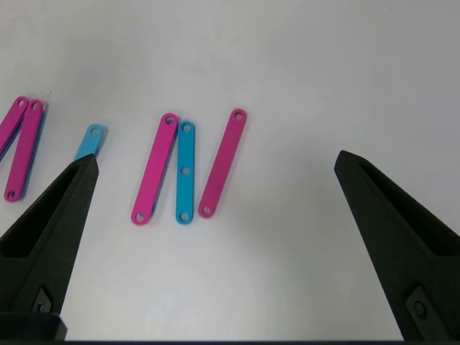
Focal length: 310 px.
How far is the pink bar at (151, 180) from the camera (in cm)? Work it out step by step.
Actual size: about 12.9 cm
Opposite edges: (138, 224), (172, 113)
Size in pixels = sqrt((172 - 138)^2 + (224 - 113)^2) = 116 px
Depth = focal length * actual size / size in pixels = 310 * 12.9 / 116 = 34.5 cm
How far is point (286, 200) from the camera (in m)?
0.323
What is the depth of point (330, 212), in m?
0.314
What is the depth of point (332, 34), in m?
0.365
